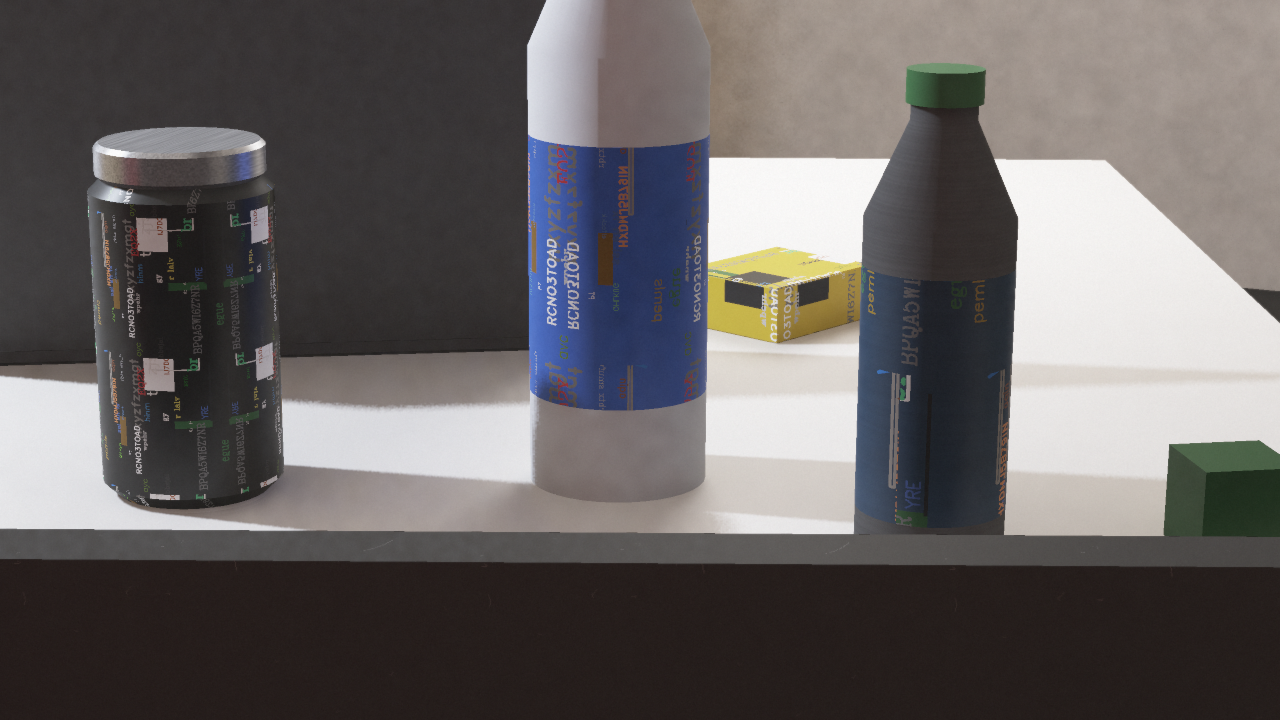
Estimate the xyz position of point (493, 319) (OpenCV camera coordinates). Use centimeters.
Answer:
(-7.6, -2.1, 122.6)

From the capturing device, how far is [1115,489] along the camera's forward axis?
1.013 meters

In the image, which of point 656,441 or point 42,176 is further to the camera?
point 42,176

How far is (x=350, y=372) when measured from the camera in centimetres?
119.3

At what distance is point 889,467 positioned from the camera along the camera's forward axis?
0.917m

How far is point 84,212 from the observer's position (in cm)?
117.1

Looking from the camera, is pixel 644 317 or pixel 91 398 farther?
pixel 91 398

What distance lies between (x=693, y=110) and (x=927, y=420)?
164 millimetres

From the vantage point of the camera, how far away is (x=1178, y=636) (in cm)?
51.0

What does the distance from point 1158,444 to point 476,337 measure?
358 millimetres

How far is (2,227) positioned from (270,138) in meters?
0.139

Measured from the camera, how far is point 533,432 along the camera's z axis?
101.1 centimetres

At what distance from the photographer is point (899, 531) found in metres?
0.920

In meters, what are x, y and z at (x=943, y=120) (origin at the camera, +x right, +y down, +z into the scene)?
(0.114, -0.090, 0.893)

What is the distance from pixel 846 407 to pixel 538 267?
0.214m

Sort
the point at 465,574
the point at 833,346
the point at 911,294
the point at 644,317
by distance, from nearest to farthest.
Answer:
1. the point at 465,574
2. the point at 911,294
3. the point at 644,317
4. the point at 833,346

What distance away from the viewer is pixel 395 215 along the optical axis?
3.915 feet
